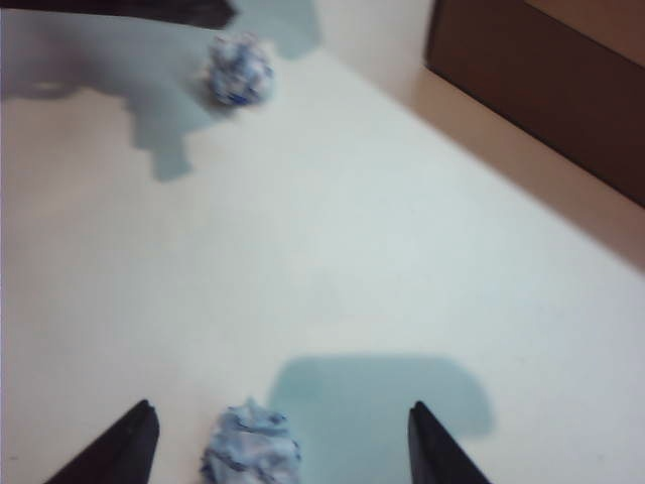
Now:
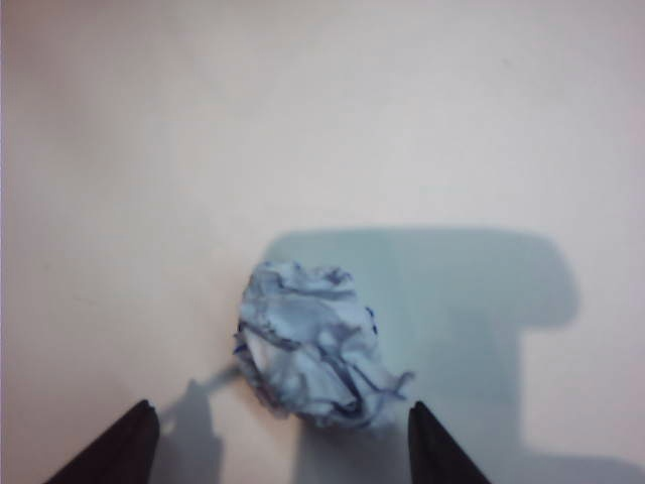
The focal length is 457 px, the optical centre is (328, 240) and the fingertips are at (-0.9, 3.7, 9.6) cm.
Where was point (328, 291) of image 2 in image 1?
[270, 429]
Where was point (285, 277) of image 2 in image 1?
[241, 418]
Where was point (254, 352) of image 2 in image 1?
[215, 471]
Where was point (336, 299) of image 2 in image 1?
[274, 435]
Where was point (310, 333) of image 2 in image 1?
[254, 459]
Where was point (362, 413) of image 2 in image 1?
out of view
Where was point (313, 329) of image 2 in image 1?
[257, 456]
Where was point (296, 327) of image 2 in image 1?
[245, 454]
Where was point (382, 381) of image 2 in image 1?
out of view
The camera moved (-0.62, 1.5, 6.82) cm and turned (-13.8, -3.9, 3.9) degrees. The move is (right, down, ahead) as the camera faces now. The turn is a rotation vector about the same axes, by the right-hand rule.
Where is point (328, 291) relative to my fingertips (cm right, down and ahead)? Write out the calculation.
In image 1: (270, 429)
Lens distortion: small
Corrected for the turn = (270, 429) rotated by (13.8, 3.9, -3.9) degrees = (313, 311)
Parallax in y = 311 - 291 = 20 px
Pixels from centre = 311 - 240 = 71 px
Depth = (focal length · move down - pixels from centre · move ahead) / parallax = (457 · 1.5 - 71 · 6.82) / 20 = (685.5 - 484.22) / 20 = 201.28 / 20 = 10.1 cm
Right of the camera = (x - centre x) · depth / focal length = (328 - 328) · 10.1 / 457 = 0.0 cm
Down from the camera = (y - centre y) · depth / focal length = (291 - 240) · 10.1 / 457 = 1.1 cm
From the fingertips = (right, down, depth) - fingertips = (0.0, 1.1, 10.1) - (-0.9, 3.7, 9.6) = (0.9, -2.6, 0.5) cm
Would the fingertips close on that exact spot? no
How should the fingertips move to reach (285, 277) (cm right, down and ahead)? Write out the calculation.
In image 1: (241, 418)
Lens distortion: small, but the point shifts too little to triangulate reliably
Depth ≈ 10.9 cm
Right of the camera = (x - centre x) · depth / focal length = (285 - 328) · 10.9 / 457 = -1.0 cm
Down from the camera = (y - centre y) · depth / focal length = (277 - 240) · 10.9 / 457 = 0.9 cm
From the fingertips = (right, down, depth) - fingertips = (-1.0, 0.9, 10.9) - (-0.9, 3.7, 9.6) = (-0.1, -2.8, 1.3) cm
Would the fingertips close on that exact spot? no
